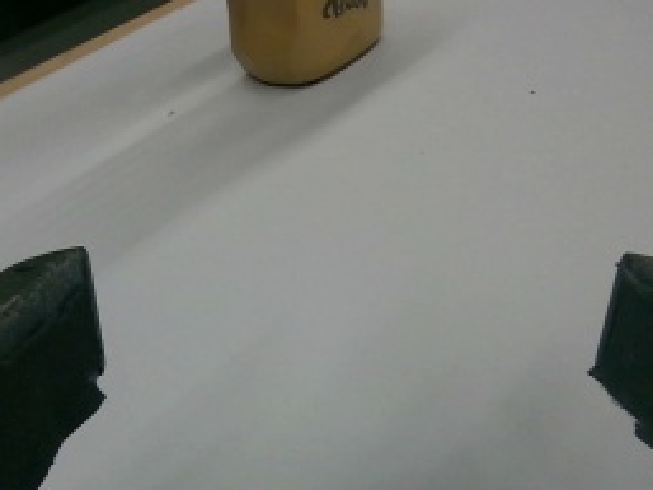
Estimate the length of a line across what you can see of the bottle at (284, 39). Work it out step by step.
True size ~ 7.7 cm
Edges: (232, 39), (377, 39)
Size in the image = 377 - 232 = 145 px
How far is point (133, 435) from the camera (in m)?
0.156
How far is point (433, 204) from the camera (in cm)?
20.1
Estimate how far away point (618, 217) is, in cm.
17.8
